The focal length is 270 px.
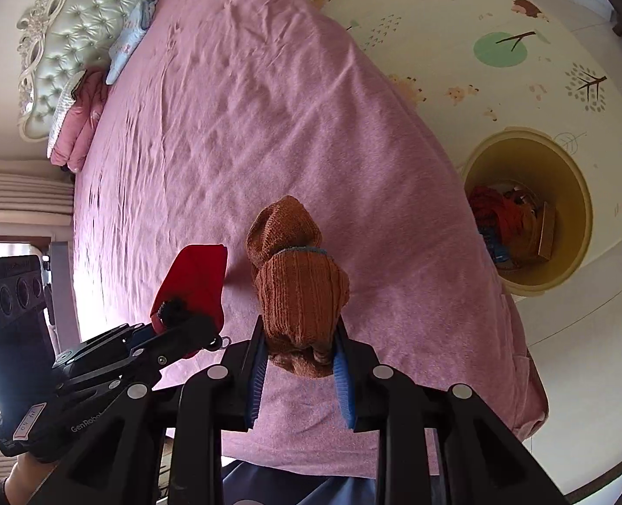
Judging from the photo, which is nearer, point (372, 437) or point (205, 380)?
point (205, 380)

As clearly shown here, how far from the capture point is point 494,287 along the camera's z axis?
19.9 cm

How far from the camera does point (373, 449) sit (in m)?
0.195

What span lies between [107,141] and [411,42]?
1.271 m

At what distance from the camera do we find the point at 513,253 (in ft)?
1.675

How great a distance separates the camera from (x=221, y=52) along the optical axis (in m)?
0.370

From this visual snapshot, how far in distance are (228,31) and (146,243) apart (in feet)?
1.534

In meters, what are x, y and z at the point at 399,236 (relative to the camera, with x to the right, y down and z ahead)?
(0.073, -0.013, 0.213)

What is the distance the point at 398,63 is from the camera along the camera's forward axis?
0.694 meters

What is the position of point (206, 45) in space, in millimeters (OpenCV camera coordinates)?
(-209, -432, 399)

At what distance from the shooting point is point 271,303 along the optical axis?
0.349 feet

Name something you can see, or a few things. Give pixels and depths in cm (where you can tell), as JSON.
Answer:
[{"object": "red bag", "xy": [195, 280], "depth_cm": 15.2}, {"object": "brown-orange knitted cloth", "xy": [300, 284], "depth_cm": 10.6}, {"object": "yellow bin", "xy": [576, 207]}, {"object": "tufted headboard", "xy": [82, 28]}, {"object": "patterned floor mat", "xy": [495, 49]}]

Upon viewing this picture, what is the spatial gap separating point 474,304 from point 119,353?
0.267m

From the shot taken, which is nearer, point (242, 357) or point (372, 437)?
point (242, 357)

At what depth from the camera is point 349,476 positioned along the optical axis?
0.688 feet

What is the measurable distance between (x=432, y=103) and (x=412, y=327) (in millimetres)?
734

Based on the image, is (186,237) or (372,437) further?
(186,237)

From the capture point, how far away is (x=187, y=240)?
0.378m
